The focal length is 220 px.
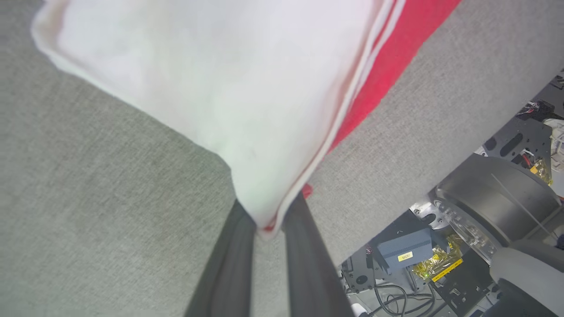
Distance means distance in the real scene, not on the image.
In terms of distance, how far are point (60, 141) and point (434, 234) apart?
0.608m

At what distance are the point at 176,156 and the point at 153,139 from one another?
0.046 feet

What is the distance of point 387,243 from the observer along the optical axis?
0.450 meters

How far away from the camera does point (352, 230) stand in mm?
167

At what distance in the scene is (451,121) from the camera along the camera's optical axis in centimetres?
14.3

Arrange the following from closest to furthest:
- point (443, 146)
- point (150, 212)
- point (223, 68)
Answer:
point (223, 68) < point (150, 212) < point (443, 146)

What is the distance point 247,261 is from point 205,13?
0.097m

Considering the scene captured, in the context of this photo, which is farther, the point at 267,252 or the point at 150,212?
the point at 267,252

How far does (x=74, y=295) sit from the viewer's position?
13.9cm

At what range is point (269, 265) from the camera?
0.159 m

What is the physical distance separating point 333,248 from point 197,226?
10.5 cm

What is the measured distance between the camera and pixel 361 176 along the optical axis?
0.475ft

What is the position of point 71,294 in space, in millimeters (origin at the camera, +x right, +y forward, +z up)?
(-148, 139, -100)

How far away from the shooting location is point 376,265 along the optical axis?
1.545 ft

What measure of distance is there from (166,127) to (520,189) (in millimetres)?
444

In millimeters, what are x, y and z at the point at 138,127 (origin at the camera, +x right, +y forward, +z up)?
(-74, 108, 12)

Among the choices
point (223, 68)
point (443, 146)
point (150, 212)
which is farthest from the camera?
point (443, 146)

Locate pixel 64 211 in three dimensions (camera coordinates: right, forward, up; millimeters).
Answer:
(-126, 118, -35)

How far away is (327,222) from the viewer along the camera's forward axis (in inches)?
6.10

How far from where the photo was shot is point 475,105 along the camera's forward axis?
142 mm

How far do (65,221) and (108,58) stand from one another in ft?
0.330

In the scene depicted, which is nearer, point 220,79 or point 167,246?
point 220,79
